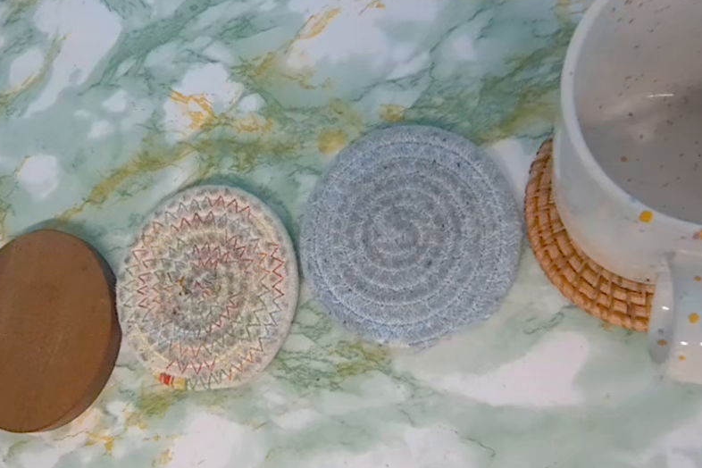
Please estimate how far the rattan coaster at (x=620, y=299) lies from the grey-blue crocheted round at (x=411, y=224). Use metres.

0.096 metres

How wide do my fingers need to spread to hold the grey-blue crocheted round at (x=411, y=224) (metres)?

0.105 metres

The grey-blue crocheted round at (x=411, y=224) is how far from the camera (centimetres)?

29.3 centimetres

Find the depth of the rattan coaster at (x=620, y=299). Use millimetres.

260 millimetres

